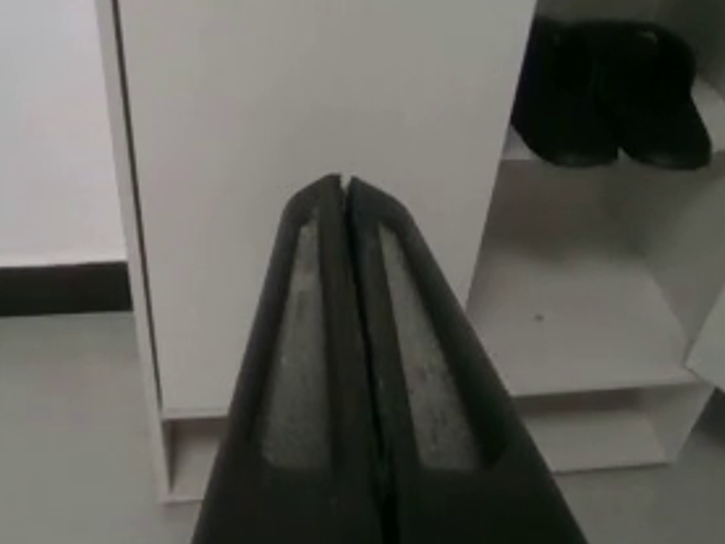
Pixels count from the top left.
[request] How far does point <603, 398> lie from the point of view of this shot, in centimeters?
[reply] About 95 centimeters
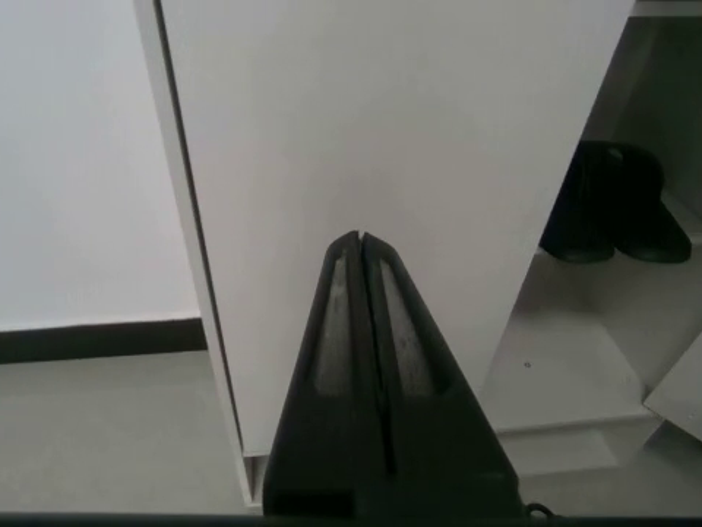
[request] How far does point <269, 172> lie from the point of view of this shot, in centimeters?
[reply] About 28 centimeters
